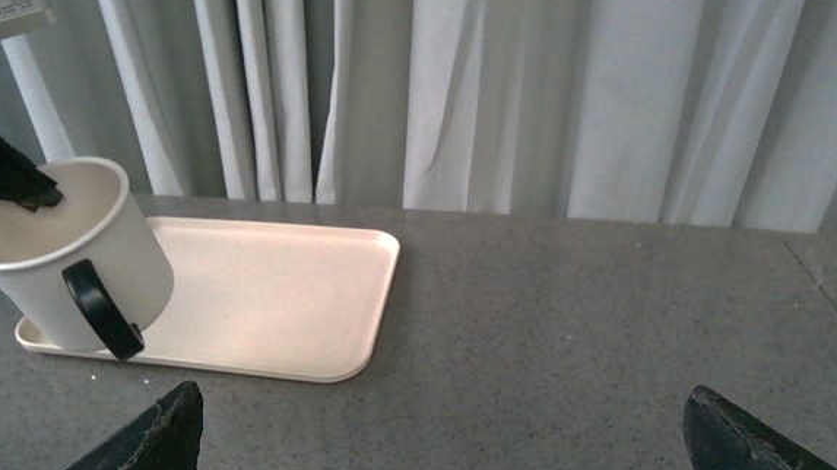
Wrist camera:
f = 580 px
Side offset from my fingertips to the mug (m)? Tell me briefly.
Answer: Looks like 0.184 m to the left.
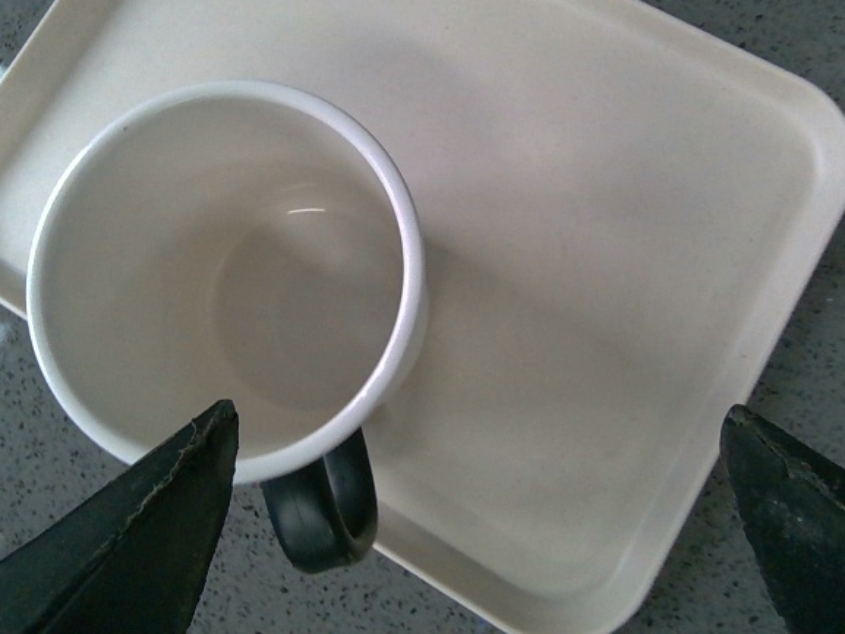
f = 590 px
Side offset from my fingertips to the mug (m)? Tell me briefly.
Answer: Looks like 0.084 m to the left.
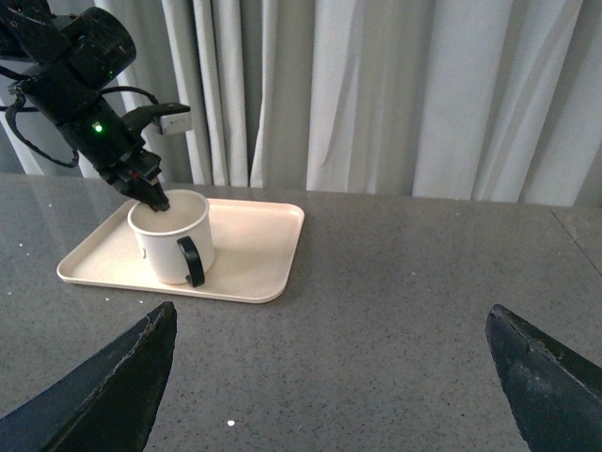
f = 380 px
Side offset from my fingertips to the mug (m)? Tell me briefly.
Answer: Looks like 0.155 m to the left.
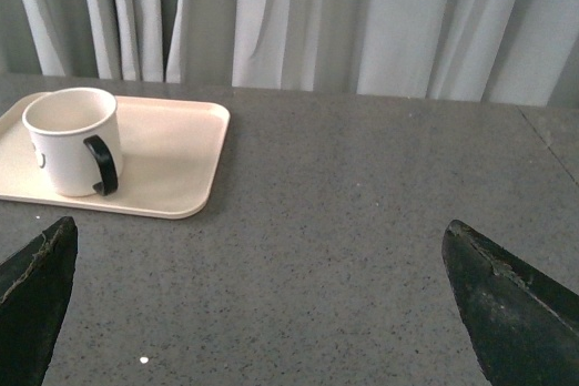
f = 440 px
Side offset from my fingertips to the mug (m)? Tell me briefly.
Answer: Looks like 0.159 m to the left.
